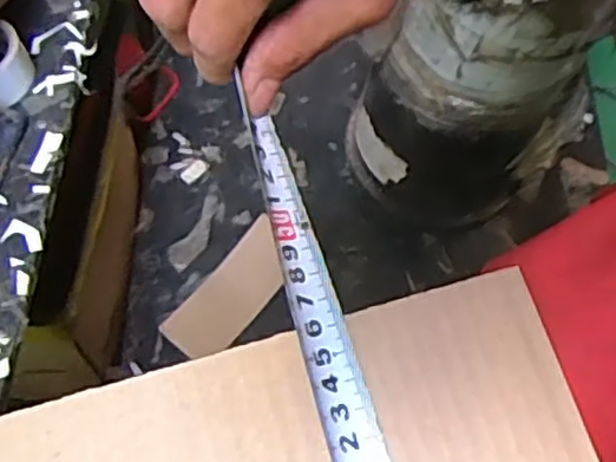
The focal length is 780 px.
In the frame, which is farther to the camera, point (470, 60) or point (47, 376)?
point (47, 376)

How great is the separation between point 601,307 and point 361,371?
183mm

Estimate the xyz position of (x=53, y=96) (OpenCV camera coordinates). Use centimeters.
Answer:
(-29.0, -15.4, 88.1)

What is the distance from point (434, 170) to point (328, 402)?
1034mm

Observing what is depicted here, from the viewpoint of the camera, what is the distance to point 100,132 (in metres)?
1.29

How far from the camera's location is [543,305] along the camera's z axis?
1.403 ft

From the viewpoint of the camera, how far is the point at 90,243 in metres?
1.28

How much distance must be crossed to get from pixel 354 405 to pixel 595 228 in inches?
7.47

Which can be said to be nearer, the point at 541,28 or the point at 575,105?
the point at 541,28

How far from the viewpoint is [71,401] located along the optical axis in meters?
0.26

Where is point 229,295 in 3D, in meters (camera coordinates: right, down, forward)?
(-0.131, 0.108, 1.303)

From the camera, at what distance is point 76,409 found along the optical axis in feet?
0.86

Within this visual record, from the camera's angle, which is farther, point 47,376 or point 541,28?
point 47,376

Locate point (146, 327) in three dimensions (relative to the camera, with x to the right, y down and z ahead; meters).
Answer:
(-0.260, 0.156, 1.257)

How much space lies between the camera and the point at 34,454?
0.26 meters

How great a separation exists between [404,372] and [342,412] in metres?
0.03

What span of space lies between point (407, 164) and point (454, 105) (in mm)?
206

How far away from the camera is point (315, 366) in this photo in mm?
270

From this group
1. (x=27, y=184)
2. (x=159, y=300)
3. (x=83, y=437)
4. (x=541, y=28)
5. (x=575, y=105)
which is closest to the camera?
(x=83, y=437)

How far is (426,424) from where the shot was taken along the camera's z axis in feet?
0.88

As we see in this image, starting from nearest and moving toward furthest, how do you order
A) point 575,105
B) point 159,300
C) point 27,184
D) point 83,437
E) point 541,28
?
point 83,437 → point 27,184 → point 541,28 → point 575,105 → point 159,300

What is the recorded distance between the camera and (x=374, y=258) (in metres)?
1.30

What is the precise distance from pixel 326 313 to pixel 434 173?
1.02 meters
